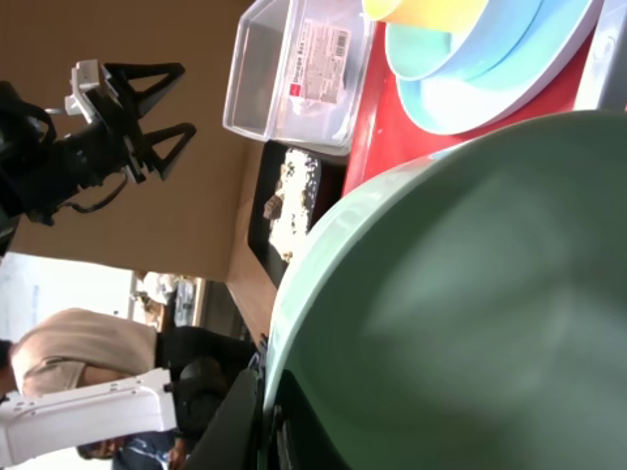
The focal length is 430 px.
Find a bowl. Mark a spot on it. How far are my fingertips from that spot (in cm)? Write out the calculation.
Where the fingertips would meet: at (265, 389), depth ≈ 9.5 cm
Bowl: at (429, 52), depth ≈ 33.0 cm
Forward = object depth - fingertip depth = 33.0 - 9.5 = 23.5 cm
Right of the fingertips ≈ 12.7 cm
Down from the fingertips ≈ -17.6 cm
Total distance = √(forward² + right² + down²) = √(23.5² + 12.7² + (-17.6)²) = 32.0 cm
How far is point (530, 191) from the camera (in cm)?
11.3
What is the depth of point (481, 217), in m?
0.119
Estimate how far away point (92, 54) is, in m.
0.909
